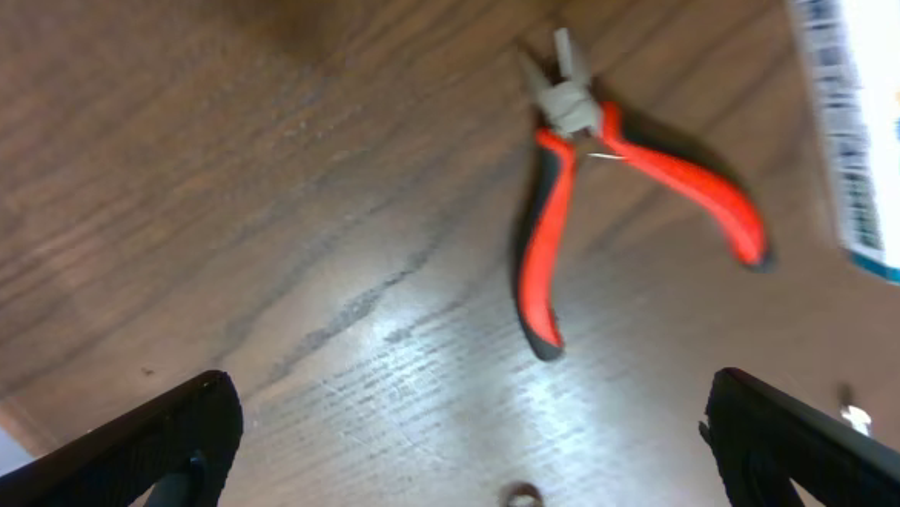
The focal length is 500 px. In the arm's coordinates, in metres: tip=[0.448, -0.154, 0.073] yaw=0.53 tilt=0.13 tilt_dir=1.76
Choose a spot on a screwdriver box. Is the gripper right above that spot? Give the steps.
Screwdriver box: pixel (873, 0)
Going straight down, the gripper lands at: (454, 256)
Offset right in the picture ~ 0.110 m
Offset up in the picture ~ 0.081 m
Picture right, in the arm's axes = (cos(yaw), sin(yaw)) = (cos(0.53), sin(0.53)) = (0.863, 0.506)
Picture up, in the arm's axes = (-sin(yaw), cos(yaw)) = (-0.506, 0.863)
Move = offset right * picture right + offset up * picture up = 0.110 * (0.863, 0.506) + 0.081 * (-0.506, 0.863) = (0.054, 0.126) m
Goal = tip + move = (0.448, -0.154) + (0.054, 0.126) = (0.502, -0.028) m
Distance to move = sqrt(0.054**2 + 0.126**2) = 0.137 m
Lined up (within 0.02 m)? 0.137 >= 0.02, so no
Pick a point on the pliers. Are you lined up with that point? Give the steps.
Pliers: pixel (579, 117)
Going straight down, the gripper lands at: (454, 256)
Offset right in the picture ~ 0.038 m
Offset up in the picture ~ 0.049 m
Picture right, in the arm's axes = (cos(yaw), sin(yaw)) = (cos(0.53), sin(0.53)) = (0.863, 0.506)
Picture up, in the arm's axes = (-sin(yaw), cos(yaw)) = (-0.506, 0.863)
Move = offset right * picture right + offset up * picture up = 0.038 * (0.863, 0.506) + 0.049 * (-0.506, 0.863) = (0.008, 0.062) m
Goal = tip + move = (0.448, -0.154) + (0.008, 0.062) = (0.456, -0.092) m
Distance to move = sqrt(0.008**2 + 0.062**2) = 0.063 m
Lined up (within 0.02 m)? 0.063 >= 0.02, so no
